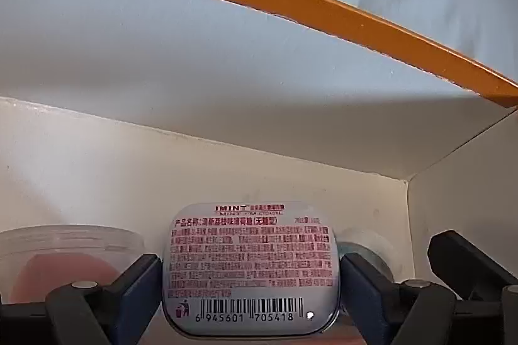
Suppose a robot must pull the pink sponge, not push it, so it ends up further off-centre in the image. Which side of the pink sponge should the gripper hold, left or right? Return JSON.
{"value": "left"}
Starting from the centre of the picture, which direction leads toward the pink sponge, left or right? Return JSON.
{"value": "left"}
